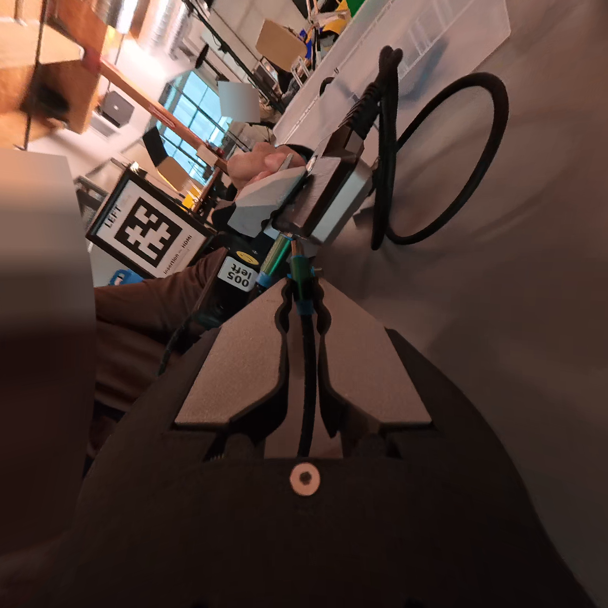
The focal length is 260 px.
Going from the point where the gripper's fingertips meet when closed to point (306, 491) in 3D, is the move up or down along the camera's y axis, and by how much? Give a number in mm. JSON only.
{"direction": "down", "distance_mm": 50}

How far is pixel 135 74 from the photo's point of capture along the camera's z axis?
4.612m

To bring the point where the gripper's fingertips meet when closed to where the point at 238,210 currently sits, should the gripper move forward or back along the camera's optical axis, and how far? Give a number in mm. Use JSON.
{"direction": "forward", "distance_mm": 30}

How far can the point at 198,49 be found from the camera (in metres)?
4.976

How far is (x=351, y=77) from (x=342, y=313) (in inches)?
11.11

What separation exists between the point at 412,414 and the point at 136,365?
17.84 inches

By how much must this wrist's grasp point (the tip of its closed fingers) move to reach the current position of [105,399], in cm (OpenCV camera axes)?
(-28.4, 15.1, 21.4)

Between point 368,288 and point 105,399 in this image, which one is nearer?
point 368,288

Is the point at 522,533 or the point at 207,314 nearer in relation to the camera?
the point at 522,533

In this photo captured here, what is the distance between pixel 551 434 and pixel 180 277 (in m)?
0.484

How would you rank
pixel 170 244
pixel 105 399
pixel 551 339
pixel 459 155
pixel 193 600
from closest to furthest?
1. pixel 193 600
2. pixel 551 339
3. pixel 459 155
4. pixel 105 399
5. pixel 170 244

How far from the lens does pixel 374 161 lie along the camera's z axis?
1.048 ft

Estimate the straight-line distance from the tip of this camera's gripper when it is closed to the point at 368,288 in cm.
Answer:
9.6

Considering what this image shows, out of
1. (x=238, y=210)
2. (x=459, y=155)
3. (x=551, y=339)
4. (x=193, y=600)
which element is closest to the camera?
(x=193, y=600)

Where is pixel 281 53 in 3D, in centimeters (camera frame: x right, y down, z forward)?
(-12.1, -137.2, 139.9)

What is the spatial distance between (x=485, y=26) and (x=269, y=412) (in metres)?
0.381

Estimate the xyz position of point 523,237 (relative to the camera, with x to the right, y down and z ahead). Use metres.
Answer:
(0.129, -0.039, 0.150)

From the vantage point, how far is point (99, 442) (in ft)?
1.088

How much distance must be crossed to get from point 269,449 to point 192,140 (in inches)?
224.20

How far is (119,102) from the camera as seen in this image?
4.905 metres

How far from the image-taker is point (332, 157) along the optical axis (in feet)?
0.387

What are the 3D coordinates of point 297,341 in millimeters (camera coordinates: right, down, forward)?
(-7, 40, 272)

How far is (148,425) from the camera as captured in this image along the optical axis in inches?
2.46

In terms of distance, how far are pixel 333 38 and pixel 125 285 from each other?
4.667 ft

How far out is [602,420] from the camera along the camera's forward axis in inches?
3.78

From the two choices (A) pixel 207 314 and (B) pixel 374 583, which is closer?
(B) pixel 374 583

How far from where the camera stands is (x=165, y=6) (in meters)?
4.273
